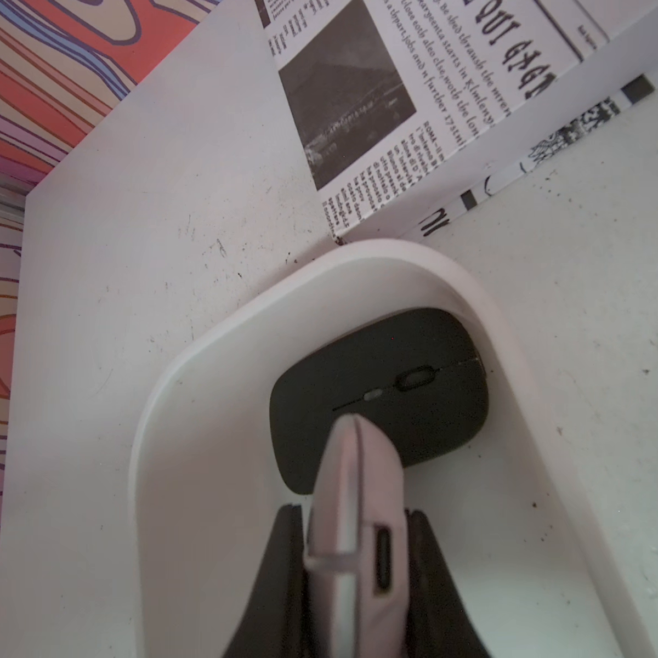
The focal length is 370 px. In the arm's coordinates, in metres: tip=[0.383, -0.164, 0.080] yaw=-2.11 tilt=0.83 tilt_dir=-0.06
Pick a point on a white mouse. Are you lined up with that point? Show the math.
White mouse: pixel (355, 558)
Spot straight below the gripper: (377, 531)
Error right in the picture ≈ 0.012 m (measured parallel to the ground, though from here the point appears left of the landing spot)
Error up in the picture ≈ 0.004 m
Picture right, in the arm's axes = (cos(yaw), sin(yaw)) = (cos(-2.11), sin(-2.11)) = (-0.513, -0.858)
Picture up, in the arm's axes = (-sin(yaw), cos(yaw)) = (0.858, -0.513)
Move = error right × picture right + error up × picture up = 0.012 × (-0.513, -0.858) + 0.004 × (0.858, -0.513) = (-0.003, -0.012) m
New position = tip + move = (0.383, -0.164) + (-0.003, -0.012) = (0.380, -0.176) m
Distance to move = √((-0.003)² + (-0.012)²) = 0.012 m
Lined up (within 0.02 m)? 0.012 < 0.02, so yes
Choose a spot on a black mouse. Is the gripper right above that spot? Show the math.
Black mouse: pixel (402, 373)
Spot straight below the gripper: (377, 531)
Error right in the picture ≈ -0.011 m (measured parallel to the ground, though from here the point appears right of the landing spot)
Error up in the picture ≈ 0.044 m
Picture right, in the arm's axes = (cos(yaw), sin(yaw)) = (cos(-2.11), sin(-2.11)) = (-0.513, -0.858)
Picture up, in the arm's axes = (-sin(yaw), cos(yaw)) = (0.858, -0.513)
Move = error right × picture right + error up × picture up = -0.011 × (-0.513, -0.858) + 0.044 × (0.858, -0.513) = (0.043, -0.013) m
New position = tip + move = (0.383, -0.164) + (0.043, -0.013) = (0.426, -0.177) m
Distance to move = √(0.043² + (-0.013)²) = 0.045 m
Lined up (within 0.02 m)? 0.045 ≥ 0.02, so no
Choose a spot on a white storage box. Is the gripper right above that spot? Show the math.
White storage box: pixel (209, 492)
Spot straight below the gripper: (377, 531)
Error right in the picture ≈ -0.106 m
Error up in the picture ≈ -0.004 m
Picture right, in the arm's axes = (cos(yaw), sin(yaw)) = (cos(-2.11), sin(-2.11)) = (-0.513, -0.858)
Picture up, in the arm's axes = (-sin(yaw), cos(yaw)) = (0.858, -0.513)
Move = error right × picture right + error up × picture up = -0.106 × (-0.513, -0.858) + (-0.004) × (0.858, -0.513) = (0.051, 0.093) m
New position = tip + move = (0.383, -0.164) + (0.051, 0.093) = (0.434, -0.071) m
Distance to move = √(0.051² + 0.093²) = 0.106 m
Lined up (within 0.02 m)? 0.106 ≥ 0.02, so no
